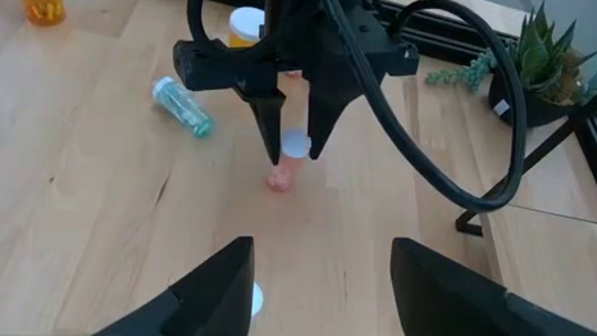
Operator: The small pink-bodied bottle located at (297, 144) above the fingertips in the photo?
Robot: Yes
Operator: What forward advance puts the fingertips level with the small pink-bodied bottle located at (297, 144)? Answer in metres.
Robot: Approximately 0.247 metres
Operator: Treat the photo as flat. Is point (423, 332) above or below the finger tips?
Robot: Below
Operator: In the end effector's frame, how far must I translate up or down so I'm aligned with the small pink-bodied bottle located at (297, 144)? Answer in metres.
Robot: 0.030 metres down
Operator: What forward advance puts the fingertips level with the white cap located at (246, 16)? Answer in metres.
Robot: Approximately 0.349 metres
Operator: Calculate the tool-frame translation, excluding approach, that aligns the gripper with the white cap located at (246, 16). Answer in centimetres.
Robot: 4.9 centimetres to the left and 7.4 centimetres up
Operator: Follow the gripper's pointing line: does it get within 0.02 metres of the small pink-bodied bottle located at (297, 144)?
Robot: No
